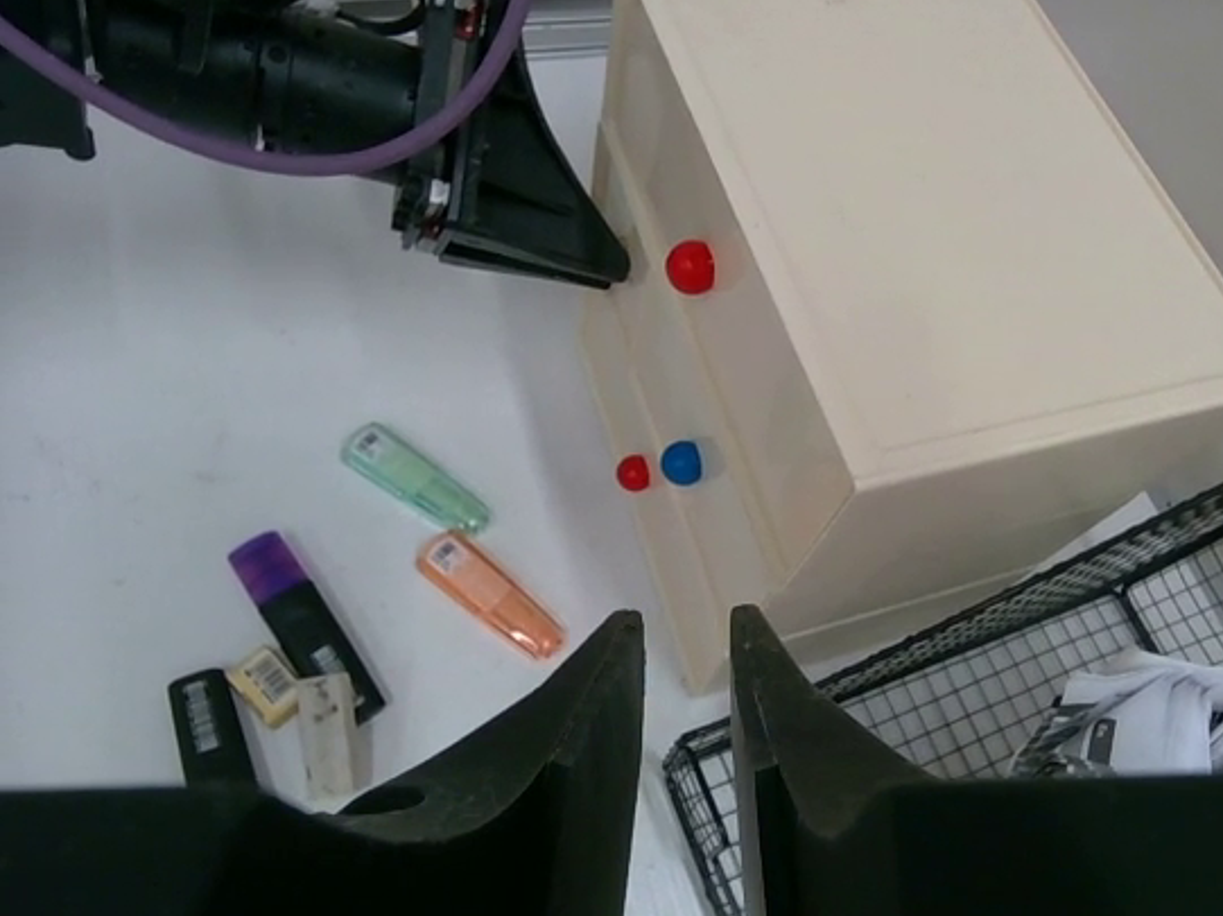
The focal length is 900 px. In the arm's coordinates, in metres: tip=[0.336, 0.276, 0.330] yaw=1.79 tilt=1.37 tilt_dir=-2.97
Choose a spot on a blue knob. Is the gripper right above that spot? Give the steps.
Blue knob: at (681, 462)
Going straight down, the gripper lands at: (554, 861)
Offset right in the image ≈ 0.031 m
Offset up in the image ≈ 0.138 m
Image right, in the arm's axes = (cos(yaw), sin(yaw)) = (cos(1.79), sin(1.79)) = (-0.217, 0.976)
Image up, in the arm's axes = (-sin(yaw), cos(yaw)) = (-0.976, -0.217)
Move = offset right × image right + offset up × image up = 0.031 × (-0.217, 0.976) + 0.138 × (-0.976, -0.217) = (-0.141, 0.000) m
Target = tip + move = (0.336, 0.276) + (-0.141, 0.000) = (0.195, 0.276) m
Length of the move = √((-0.141)² + 0.000²) = 0.141 m
Lined up (within 0.02 m)? 0.141 ≥ 0.02, so no
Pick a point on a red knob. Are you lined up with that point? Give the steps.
Red knob: at (692, 263)
Going straight down, the gripper lands at: (554, 861)
Offset right in the image ≈ 0.018 m
Offset up in the image ≈ 0.168 m
Image right, in the arm's axes = (cos(yaw), sin(yaw)) = (cos(1.79), sin(1.79)) = (-0.217, 0.976)
Image up, in the arm's axes = (-sin(yaw), cos(yaw)) = (-0.976, -0.217)
Move = offset right × image right + offset up × image up = 0.018 × (-0.217, 0.976) + 0.168 × (-0.976, -0.217) = (-0.168, -0.019) m
Target = tip + move = (0.336, 0.276) + (-0.168, -0.019) = (0.168, 0.257) m
Length of the move = √((-0.168)² + (-0.019)²) = 0.169 m
Lined up (within 0.02 m)? 0.169 ≥ 0.02, so no
